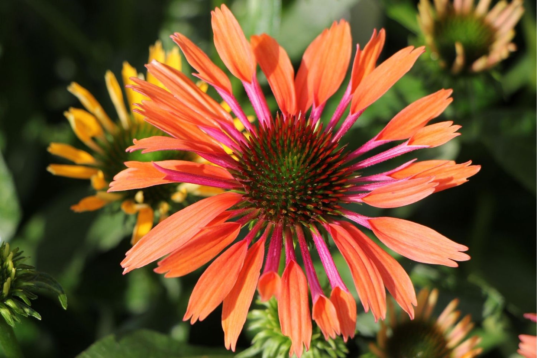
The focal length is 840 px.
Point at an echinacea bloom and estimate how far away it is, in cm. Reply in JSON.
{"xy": [290, 180], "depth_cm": 23.0}
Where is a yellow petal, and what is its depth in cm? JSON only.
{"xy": [130, 91], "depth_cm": 27.0}
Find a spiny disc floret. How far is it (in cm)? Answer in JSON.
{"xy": [294, 171], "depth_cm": 23.2}
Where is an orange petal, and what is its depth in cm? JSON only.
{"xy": [177, 229], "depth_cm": 20.5}
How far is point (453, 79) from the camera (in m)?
0.29
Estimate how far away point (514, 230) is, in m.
0.34
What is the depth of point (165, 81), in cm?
22.2
